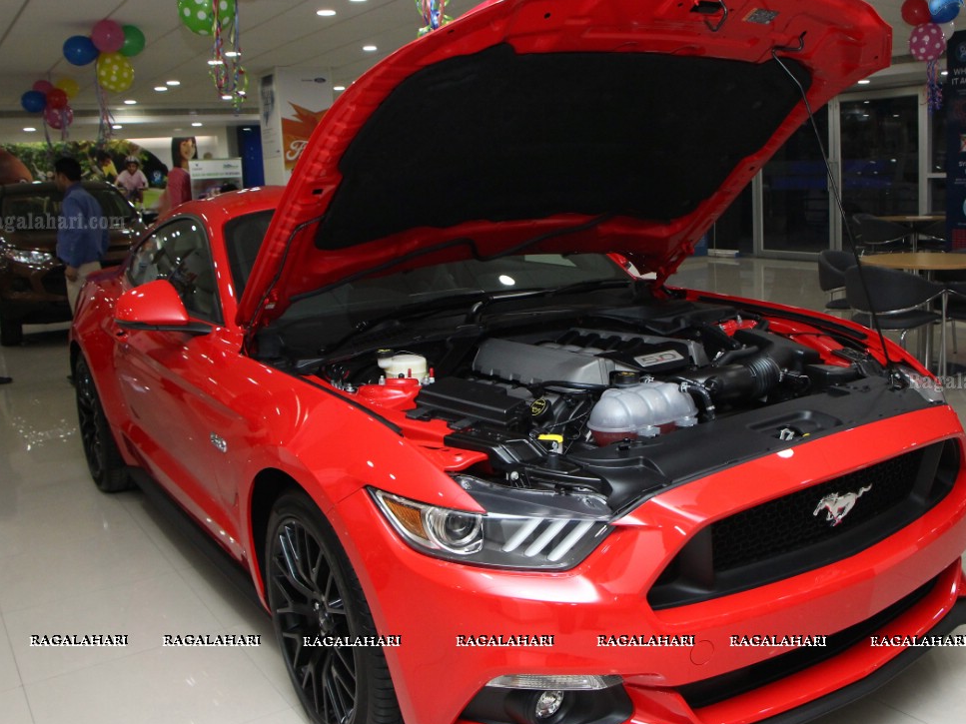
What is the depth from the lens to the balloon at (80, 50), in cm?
880.5
